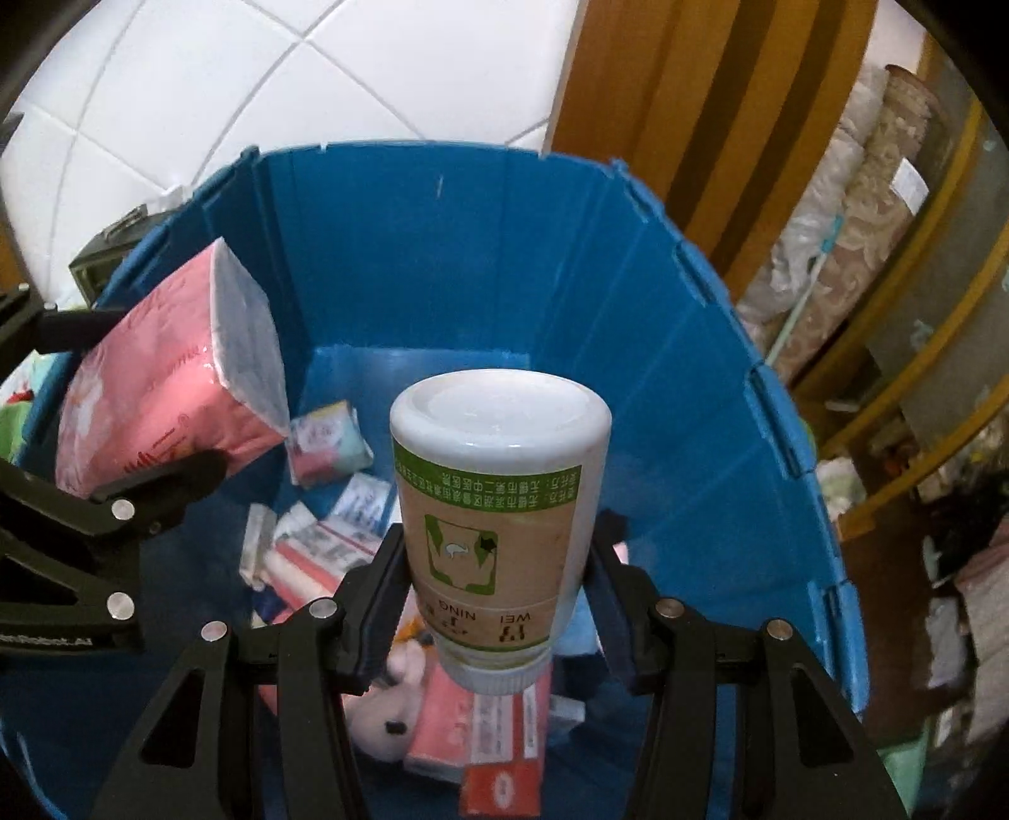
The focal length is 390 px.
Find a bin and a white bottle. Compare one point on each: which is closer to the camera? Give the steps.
Bin: pixel (401, 266), depth ≈ 42.0 cm
White bottle: pixel (499, 453), depth ≈ 7.5 cm
Comparison: 7.5 < 42.0
Closer: white bottle
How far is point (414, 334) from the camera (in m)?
0.495
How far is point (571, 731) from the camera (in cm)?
25.9
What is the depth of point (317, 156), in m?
0.297
